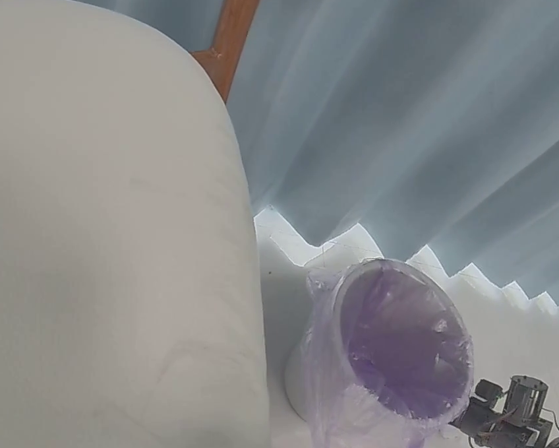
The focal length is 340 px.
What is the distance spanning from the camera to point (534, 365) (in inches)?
29.95

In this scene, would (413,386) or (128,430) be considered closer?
(128,430)

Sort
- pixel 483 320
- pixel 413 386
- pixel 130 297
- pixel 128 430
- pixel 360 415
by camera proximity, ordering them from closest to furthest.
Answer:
pixel 128 430 < pixel 130 297 < pixel 360 415 < pixel 413 386 < pixel 483 320

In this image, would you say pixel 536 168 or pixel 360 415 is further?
pixel 536 168

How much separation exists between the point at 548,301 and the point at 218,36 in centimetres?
132.0

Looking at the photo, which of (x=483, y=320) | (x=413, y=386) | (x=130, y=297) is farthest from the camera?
(x=483, y=320)

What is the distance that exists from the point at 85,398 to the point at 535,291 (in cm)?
121.1

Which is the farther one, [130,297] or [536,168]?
[536,168]

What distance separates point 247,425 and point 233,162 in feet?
0.400

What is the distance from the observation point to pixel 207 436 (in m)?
0.087

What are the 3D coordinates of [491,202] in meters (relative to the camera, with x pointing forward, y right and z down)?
(0.677, 0.466, -0.068)

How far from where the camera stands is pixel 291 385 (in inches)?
21.11

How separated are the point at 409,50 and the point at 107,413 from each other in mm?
482

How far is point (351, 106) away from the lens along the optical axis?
0.508 meters

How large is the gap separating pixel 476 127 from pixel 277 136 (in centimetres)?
33.3

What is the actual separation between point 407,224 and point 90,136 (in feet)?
2.143

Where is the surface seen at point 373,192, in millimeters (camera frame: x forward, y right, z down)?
(649, 177, -63)

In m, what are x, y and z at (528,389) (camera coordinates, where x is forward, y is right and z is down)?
(0.328, 0.319, 0.208)

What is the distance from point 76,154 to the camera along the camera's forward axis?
5.25 inches

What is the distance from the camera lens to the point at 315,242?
2.269 feet

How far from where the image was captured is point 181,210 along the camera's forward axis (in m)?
0.133

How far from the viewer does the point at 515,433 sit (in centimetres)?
31.7

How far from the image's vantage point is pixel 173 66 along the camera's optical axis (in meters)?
0.199
